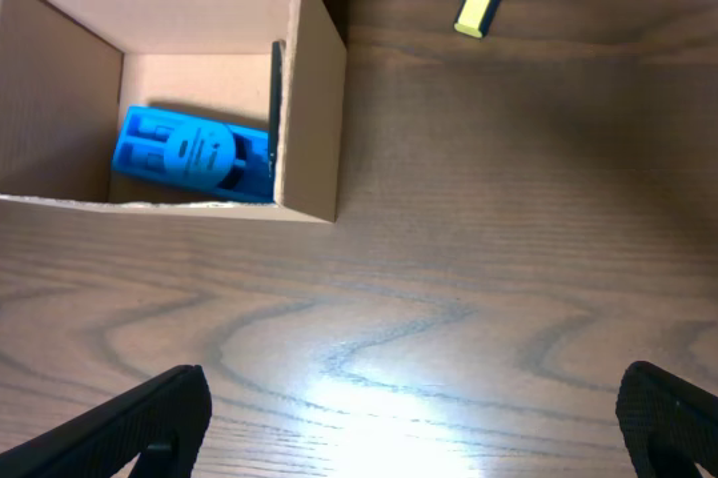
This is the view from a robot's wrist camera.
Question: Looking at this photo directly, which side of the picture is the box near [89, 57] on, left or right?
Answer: left

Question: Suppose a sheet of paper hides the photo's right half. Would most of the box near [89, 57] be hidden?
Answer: no

